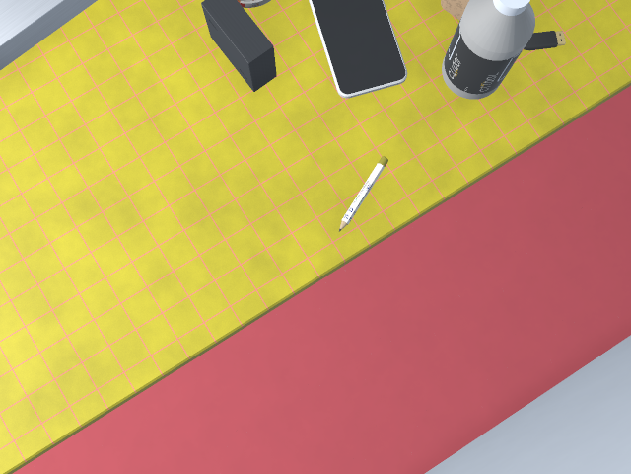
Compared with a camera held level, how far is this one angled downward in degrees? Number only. 79
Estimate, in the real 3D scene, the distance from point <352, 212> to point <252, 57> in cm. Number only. 18.0
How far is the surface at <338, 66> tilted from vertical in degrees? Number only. 89
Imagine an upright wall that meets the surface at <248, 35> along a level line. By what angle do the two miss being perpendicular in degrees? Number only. 0
